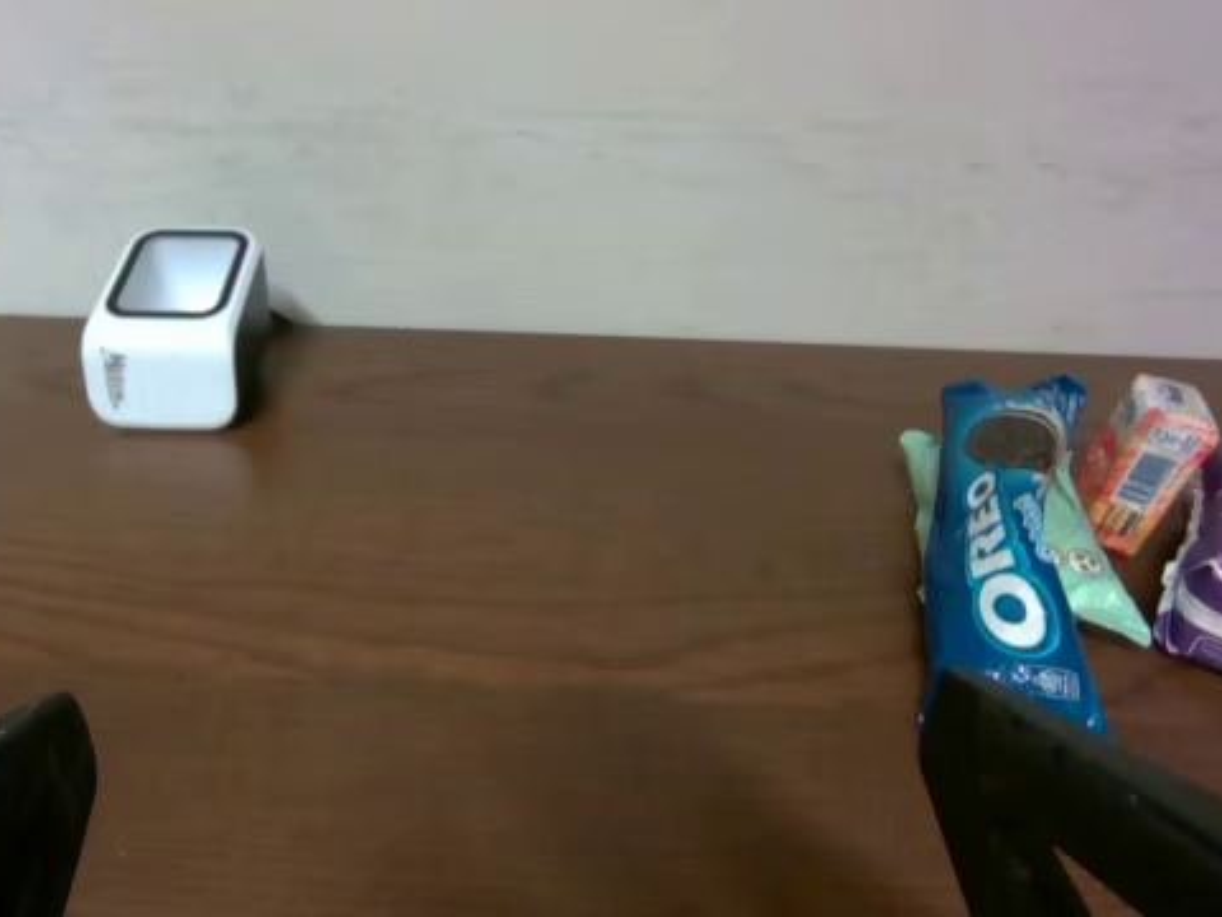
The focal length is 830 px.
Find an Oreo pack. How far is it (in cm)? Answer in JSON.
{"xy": [994, 574], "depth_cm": 31.8}
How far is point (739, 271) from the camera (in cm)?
58.1
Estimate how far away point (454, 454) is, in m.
0.470
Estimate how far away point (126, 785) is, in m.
0.281
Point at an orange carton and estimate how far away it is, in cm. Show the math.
Location: (1139, 459)
Edge pixels: (1098, 434), (1181, 488)
Size in pixels = √((1181 - 1098)² + (488 - 434)²) = 99 px
Actual size ≈ 4.4 cm
Depth = focal length · actual size / size in pixels = 830 · 4.4 / 99 = 36.9 cm
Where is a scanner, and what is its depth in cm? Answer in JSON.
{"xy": [171, 334], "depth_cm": 46.0}
